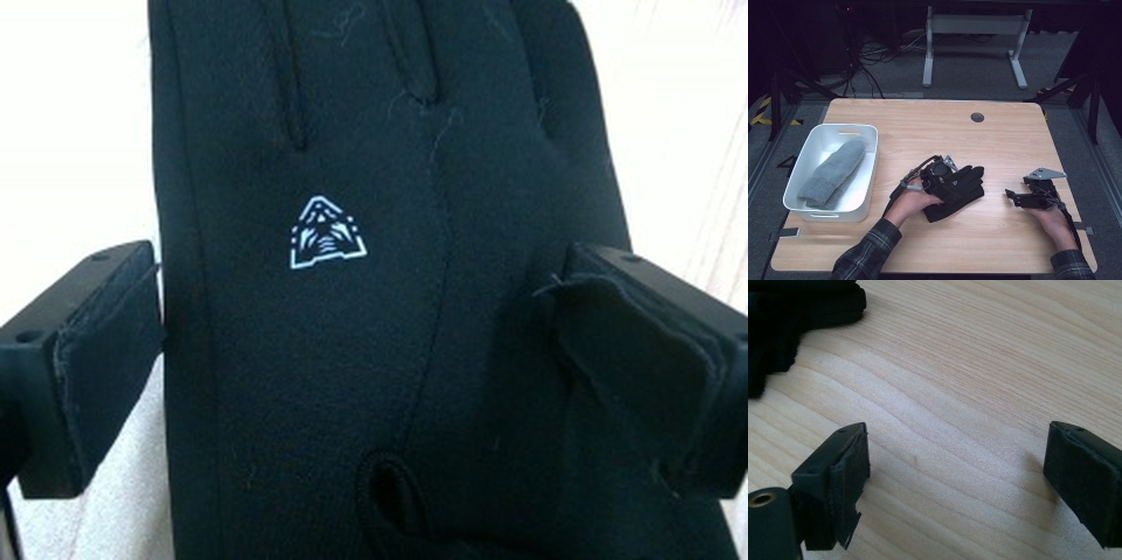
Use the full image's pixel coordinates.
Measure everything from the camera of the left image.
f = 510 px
Confirm or deny: the small white triangular logo near (328, 234) is wider than 3 centimeters. Write 1 for yes and 0 for no. Answer: 0
What's the depth to the small white triangular logo near (328, 234)? Tell me briefly. Answer: The distance from the camera to the small white triangular logo near (328, 234) is 11 centimeters.
Report the depth value at the glove near (342, 351). Tell me briefly. Answer: The glove near (342, 351) sits 10 centimeters from the camera.
